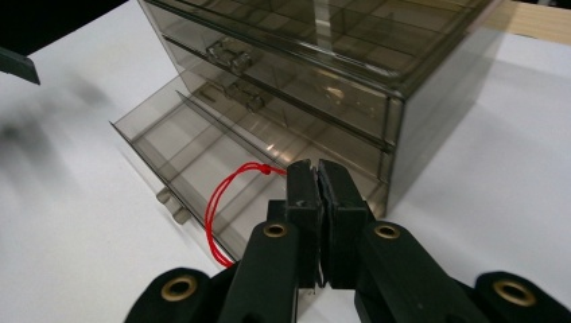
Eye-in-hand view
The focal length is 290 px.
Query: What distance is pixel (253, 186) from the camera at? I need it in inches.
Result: 8.9 in.
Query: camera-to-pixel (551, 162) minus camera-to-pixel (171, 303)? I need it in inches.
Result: 5.5 in.
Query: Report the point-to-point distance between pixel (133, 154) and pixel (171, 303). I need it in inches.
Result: 10.2 in.
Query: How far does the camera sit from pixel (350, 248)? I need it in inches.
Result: 2.9 in.
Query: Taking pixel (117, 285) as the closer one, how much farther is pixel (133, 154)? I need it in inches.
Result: 3.0 in.
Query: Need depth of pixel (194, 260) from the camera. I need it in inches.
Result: 7.9 in.
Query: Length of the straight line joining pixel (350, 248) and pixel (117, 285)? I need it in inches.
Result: 7.7 in.
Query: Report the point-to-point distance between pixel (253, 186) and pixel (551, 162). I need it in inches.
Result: 8.0 in.
